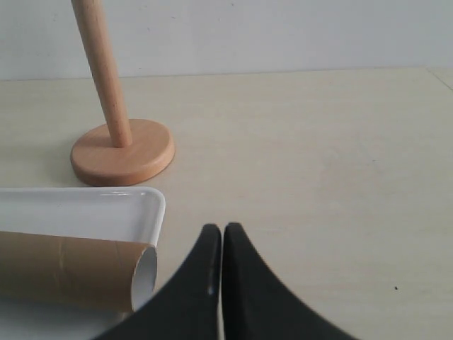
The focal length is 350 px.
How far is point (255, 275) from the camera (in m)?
0.083
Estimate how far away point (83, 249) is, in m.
0.255
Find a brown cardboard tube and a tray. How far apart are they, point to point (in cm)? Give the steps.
Brown cardboard tube: at (101, 274), depth: about 24.3 cm
Tray: at (120, 214), depth: about 36.6 cm
Offset across the image: about 3.2 cm
Depth offset = 36.6 - 24.3 = 12.3 cm
Straight-line distance = sqrt(offset across the image^2 + depth offset^2) = sqrt(3.2^2 + 12.3^2) = 12.7 cm
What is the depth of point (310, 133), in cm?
47.5
